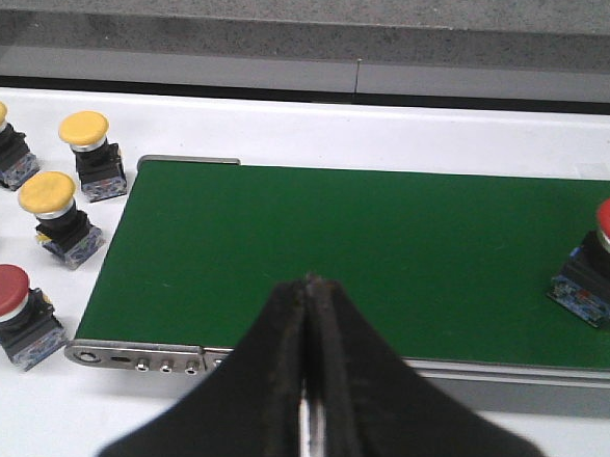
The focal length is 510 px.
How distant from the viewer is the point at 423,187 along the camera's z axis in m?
0.38

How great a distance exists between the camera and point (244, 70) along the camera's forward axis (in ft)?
1.71

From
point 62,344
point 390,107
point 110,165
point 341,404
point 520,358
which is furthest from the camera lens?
point 390,107

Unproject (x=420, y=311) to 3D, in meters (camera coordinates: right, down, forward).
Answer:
(0.070, 0.050, 0.315)

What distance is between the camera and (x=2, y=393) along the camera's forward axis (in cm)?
34.8

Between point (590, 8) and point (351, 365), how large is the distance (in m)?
0.54

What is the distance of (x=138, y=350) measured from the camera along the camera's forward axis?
0.30 m

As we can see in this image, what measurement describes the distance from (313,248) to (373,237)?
0.139 ft

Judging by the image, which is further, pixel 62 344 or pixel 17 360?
pixel 62 344

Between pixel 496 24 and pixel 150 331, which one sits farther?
pixel 496 24

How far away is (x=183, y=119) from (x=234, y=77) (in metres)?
0.07

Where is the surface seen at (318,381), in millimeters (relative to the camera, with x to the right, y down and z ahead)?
(2, 28, 96)

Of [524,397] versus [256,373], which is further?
[524,397]

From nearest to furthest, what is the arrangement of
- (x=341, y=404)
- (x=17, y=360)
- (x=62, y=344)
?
(x=341, y=404), (x=17, y=360), (x=62, y=344)

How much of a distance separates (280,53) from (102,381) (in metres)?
0.33

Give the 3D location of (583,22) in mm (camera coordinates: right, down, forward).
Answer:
(259, -192, 468)

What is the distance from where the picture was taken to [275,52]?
49.6cm

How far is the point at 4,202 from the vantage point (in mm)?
449

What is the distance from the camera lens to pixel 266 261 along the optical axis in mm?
337

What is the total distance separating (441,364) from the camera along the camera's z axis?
0.30 meters

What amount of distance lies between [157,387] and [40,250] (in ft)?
0.52

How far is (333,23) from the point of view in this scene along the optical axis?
1.524ft

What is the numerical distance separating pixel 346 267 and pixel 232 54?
279 millimetres
